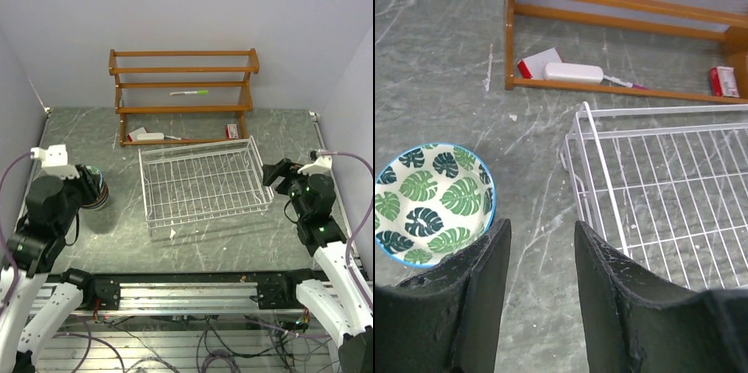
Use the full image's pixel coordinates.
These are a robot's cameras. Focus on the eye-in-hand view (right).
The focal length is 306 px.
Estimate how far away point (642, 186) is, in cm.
50.2
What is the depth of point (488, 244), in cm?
11.1
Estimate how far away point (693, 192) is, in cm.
52.1
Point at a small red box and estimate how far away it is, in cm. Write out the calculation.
Location: (722, 80)
Edges: (711, 84), (735, 80)
Size in pixels = sqrt((735 - 711)**2 + (84 - 80)**2) = 24 px
Actual size ~ 5.0 cm
Distance from the camera = focal length * actual size / size in pixels = 306 * 5.0 / 24 = 63.8 cm
